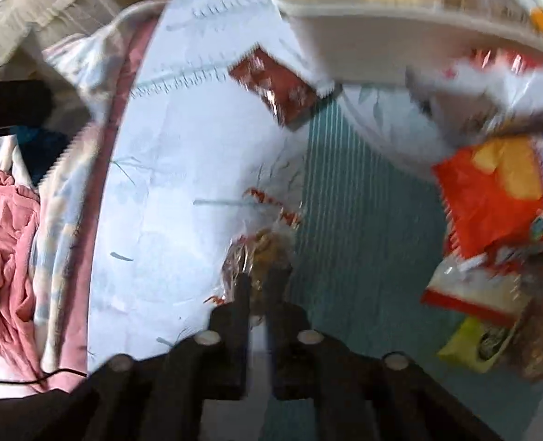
* **true distance the red pack at x=281, y=87 to pixel x=208, y=37:** 0.128m
* **true distance pixel x=173, y=184 to pixel x=391, y=0:** 0.243m
* **true distance pixel x=62, y=223 to pixel x=226, y=29:** 0.446m
* **true distance pixel x=74, y=129 to pixel x=419, y=31:** 0.178m
* **the red pack at x=281, y=87 camera range:** 0.200m
* **d_depth(pixel x=208, y=37, pixel x=419, y=31):** 0.136m
* **estimated depth of pixel x=226, y=29:** 0.245m
